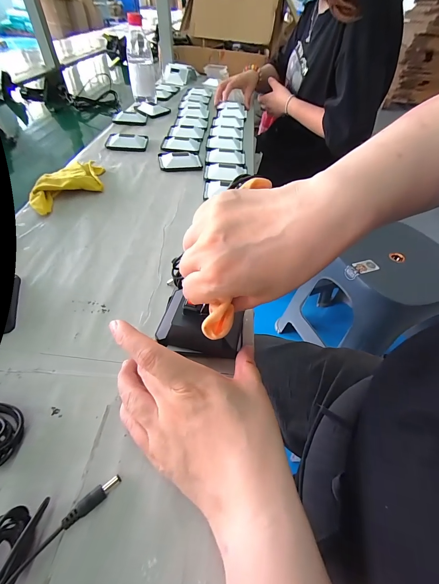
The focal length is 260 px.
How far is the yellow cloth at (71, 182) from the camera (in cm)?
41.6
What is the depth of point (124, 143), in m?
0.535
